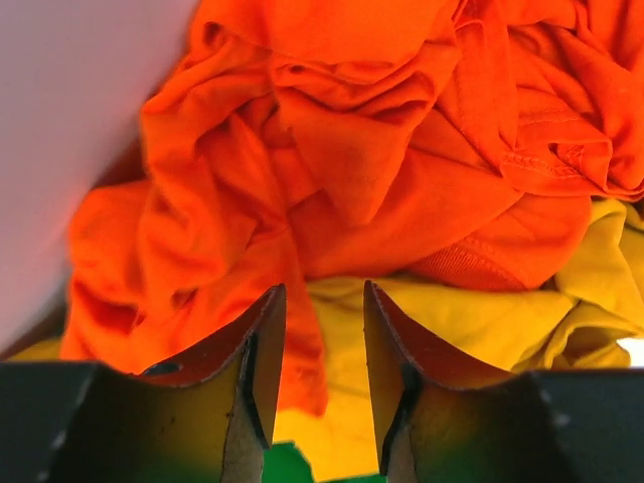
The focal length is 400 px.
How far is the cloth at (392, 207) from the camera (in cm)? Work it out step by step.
Actual span ≈ 21.8 cm
Endpoints: (79, 207), (590, 207)
Span in the image = 590 - 79 = 511 px
Depth = focal length · actual span / span in the image = 400 · 21.8 / 511 = 17.1 cm
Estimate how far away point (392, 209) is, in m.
0.163
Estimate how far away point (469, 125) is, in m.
0.176
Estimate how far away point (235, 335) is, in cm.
9.4
